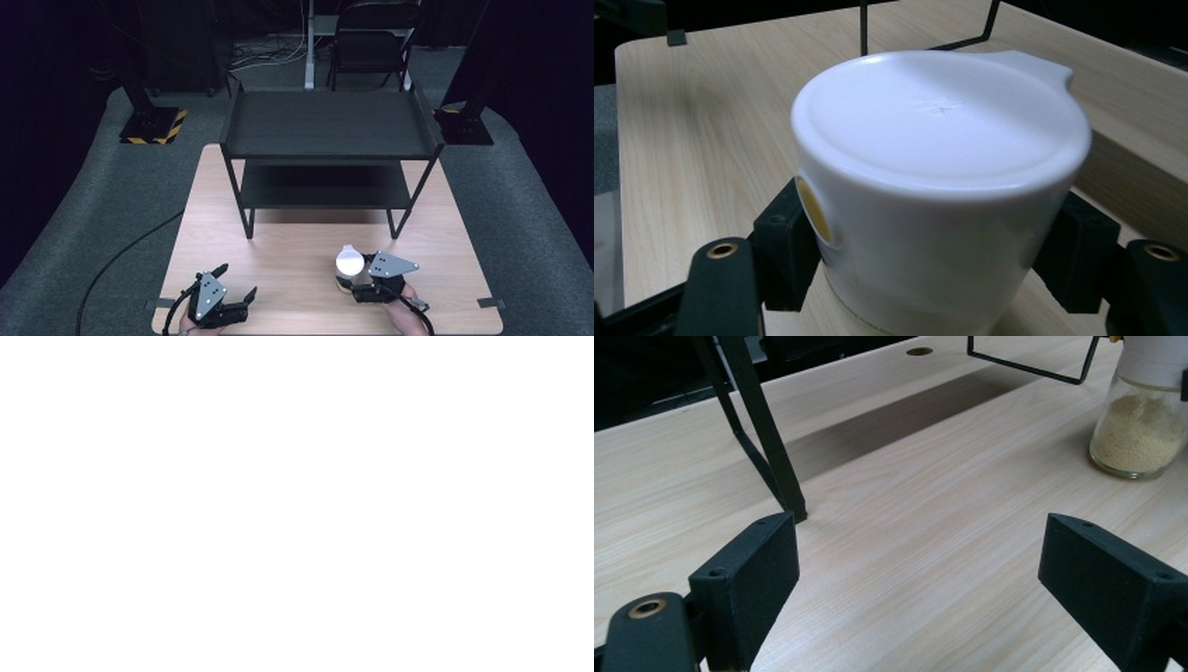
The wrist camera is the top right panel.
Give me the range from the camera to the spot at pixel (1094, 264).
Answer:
2.8 in.
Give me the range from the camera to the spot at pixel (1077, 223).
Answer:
2.8 in.
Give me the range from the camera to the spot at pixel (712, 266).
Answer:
2.4 in.
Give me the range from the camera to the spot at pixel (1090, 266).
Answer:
2.8 in.
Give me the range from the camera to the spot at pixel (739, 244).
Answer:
2.6 in.
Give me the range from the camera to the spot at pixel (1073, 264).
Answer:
2.8 in.
